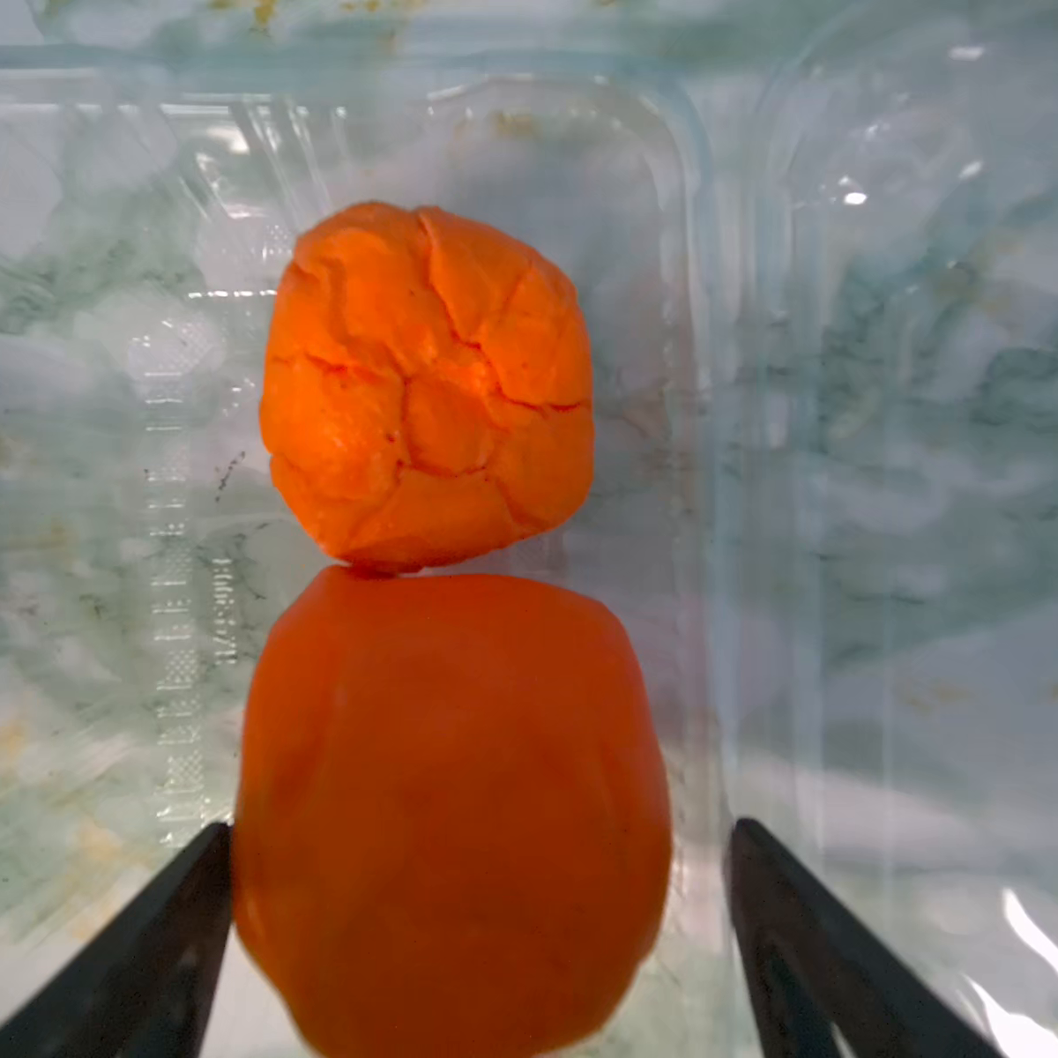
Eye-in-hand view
Edge to edge, the orange at pixel 428,346 spans 2 inches.
